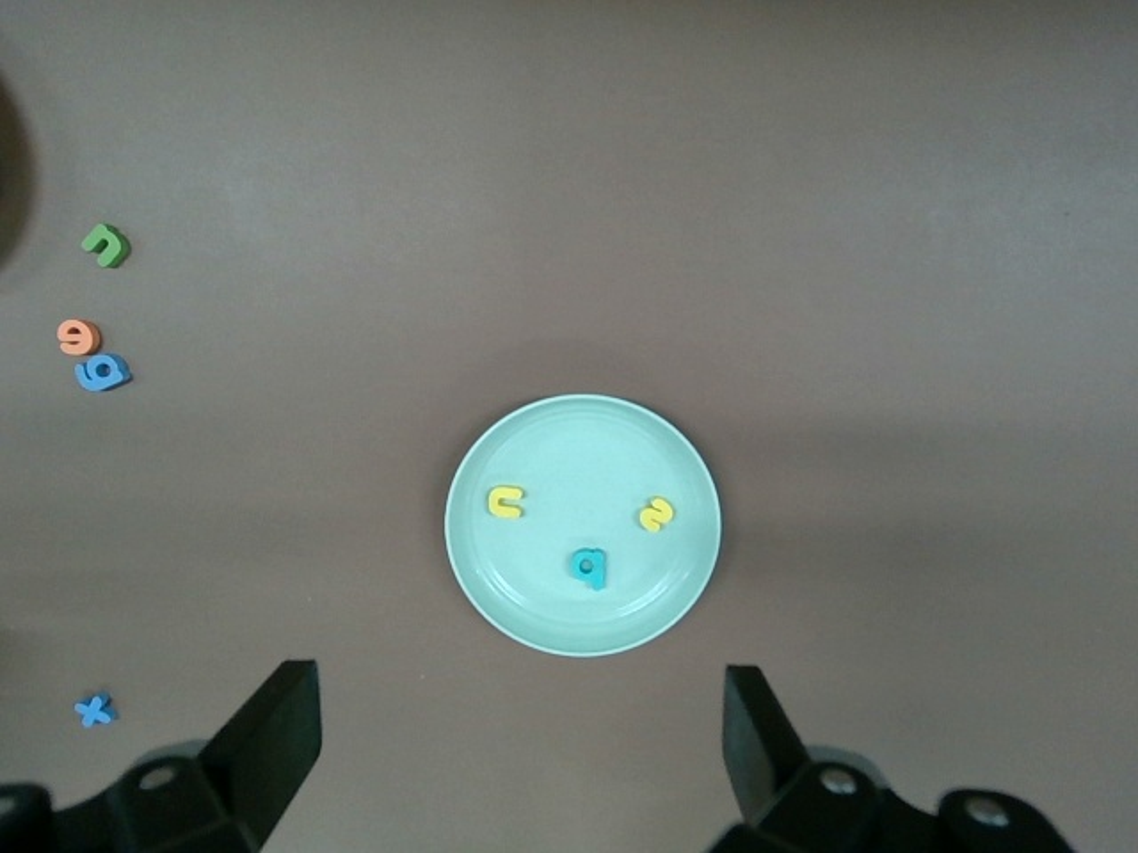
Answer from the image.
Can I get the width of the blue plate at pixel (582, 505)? 20 cm or so.
